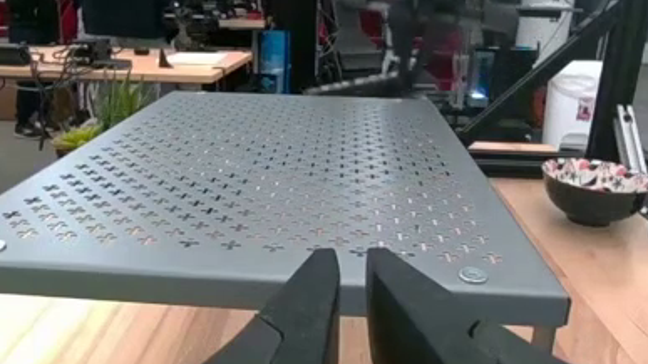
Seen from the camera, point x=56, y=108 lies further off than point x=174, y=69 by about 15.3 inches.
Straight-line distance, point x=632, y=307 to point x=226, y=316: 13.2 inches.
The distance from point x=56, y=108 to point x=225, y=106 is 92.8 inches.
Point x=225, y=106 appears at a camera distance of 16.7 inches.
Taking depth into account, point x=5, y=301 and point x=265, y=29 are 179.0 inches apart.
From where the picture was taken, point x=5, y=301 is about 17.0 inches away.
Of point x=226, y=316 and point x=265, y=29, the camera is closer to point x=226, y=316.
